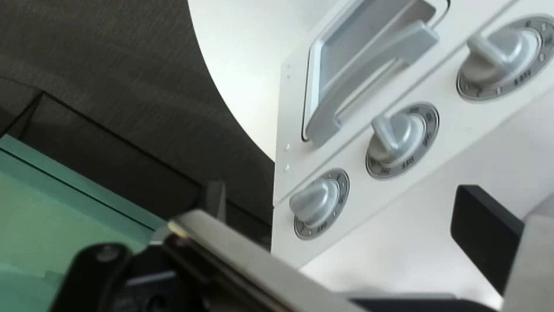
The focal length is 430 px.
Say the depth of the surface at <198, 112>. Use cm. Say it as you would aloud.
One hundred sixty-one centimetres.
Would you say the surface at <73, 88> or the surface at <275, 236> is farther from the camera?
The surface at <73, 88>.
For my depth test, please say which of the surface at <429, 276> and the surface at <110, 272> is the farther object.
The surface at <429, 276>.
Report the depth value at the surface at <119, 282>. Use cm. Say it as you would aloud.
Nine centimetres.
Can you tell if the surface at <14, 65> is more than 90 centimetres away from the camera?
Yes.
